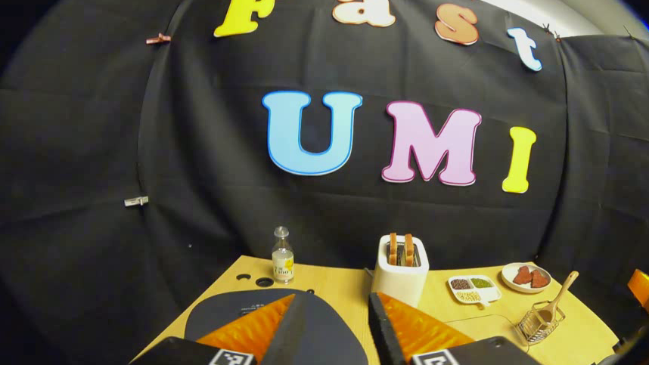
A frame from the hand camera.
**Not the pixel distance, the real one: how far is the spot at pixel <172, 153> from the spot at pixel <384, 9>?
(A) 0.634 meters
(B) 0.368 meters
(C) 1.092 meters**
C

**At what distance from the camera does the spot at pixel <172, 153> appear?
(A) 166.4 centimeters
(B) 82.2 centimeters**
B

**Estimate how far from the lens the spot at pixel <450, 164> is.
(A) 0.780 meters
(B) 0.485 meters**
A

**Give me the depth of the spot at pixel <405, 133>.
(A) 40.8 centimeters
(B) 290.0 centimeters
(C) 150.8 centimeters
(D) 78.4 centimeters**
D

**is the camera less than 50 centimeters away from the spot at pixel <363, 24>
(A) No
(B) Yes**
A

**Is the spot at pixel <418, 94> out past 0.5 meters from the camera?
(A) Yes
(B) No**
A

